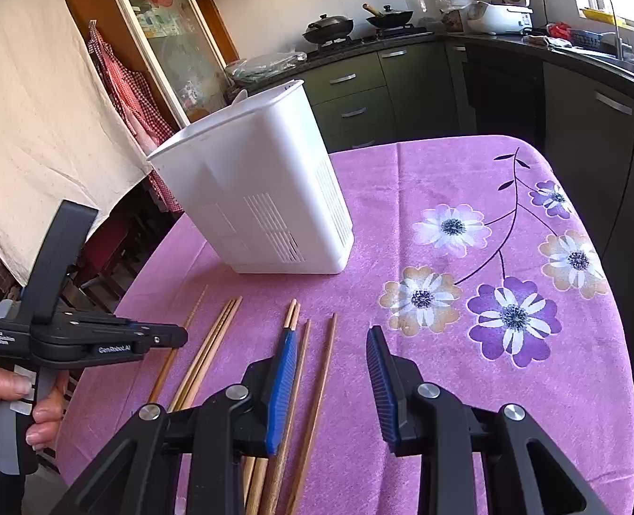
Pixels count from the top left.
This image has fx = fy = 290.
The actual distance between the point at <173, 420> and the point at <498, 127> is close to 54.8 in.
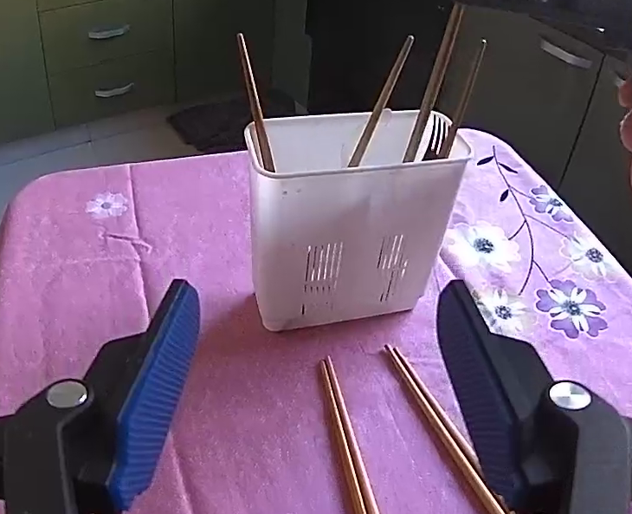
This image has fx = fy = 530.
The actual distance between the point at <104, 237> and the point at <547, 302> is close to 16.3 in.
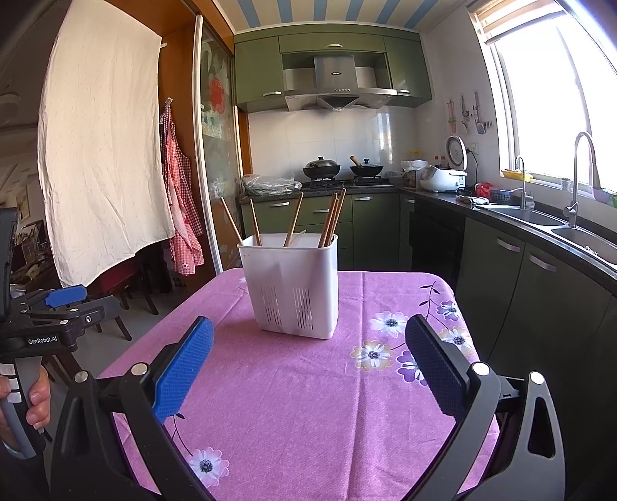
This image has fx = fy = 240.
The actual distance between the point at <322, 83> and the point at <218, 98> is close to 35.4 in.
